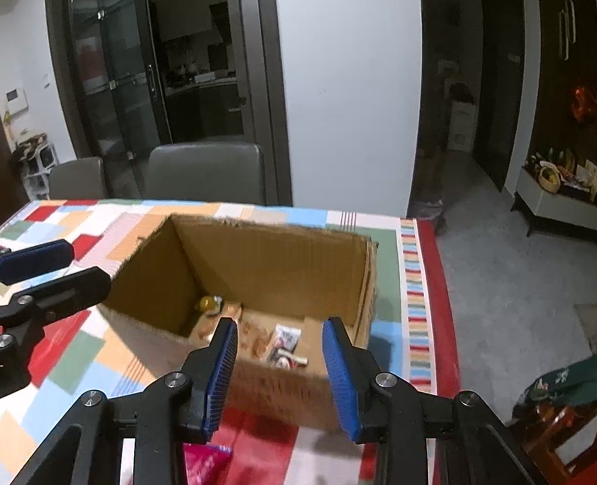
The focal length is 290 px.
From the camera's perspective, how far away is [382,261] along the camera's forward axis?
18.23 inches

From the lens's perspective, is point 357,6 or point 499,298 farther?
point 499,298

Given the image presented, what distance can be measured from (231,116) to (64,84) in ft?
6.953

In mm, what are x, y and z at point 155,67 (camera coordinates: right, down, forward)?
(-760, -965, 1231)

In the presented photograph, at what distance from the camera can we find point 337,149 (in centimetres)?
127.6

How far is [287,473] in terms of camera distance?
22.0cm

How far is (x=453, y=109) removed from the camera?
2.642 metres

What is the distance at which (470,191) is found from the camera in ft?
7.007

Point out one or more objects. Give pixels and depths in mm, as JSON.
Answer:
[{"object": "pink snack packet", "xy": [205, 468], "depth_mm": 205}, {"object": "open cardboard box", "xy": [276, 252], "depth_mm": 306}]

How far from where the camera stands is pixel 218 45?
2.985 m

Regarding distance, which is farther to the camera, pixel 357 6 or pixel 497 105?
pixel 497 105

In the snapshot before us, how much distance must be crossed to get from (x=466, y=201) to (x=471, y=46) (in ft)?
6.462

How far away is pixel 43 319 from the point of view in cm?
7.9

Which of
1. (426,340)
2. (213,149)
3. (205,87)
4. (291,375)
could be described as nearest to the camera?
(291,375)

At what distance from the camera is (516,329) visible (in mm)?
1074

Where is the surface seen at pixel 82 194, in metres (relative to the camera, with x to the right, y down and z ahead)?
(-0.720, -0.165, 0.769)

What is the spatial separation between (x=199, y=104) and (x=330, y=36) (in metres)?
2.690

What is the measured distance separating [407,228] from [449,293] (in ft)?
3.251
